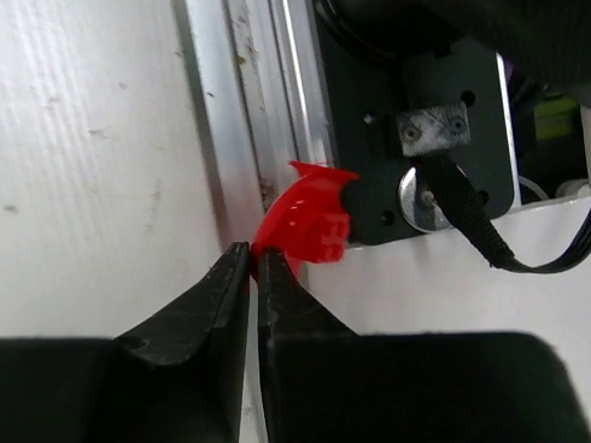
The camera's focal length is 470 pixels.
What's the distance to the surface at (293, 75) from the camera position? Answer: 193 mm
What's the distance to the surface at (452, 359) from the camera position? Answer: 33 mm
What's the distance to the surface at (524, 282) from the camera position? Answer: 208 mm
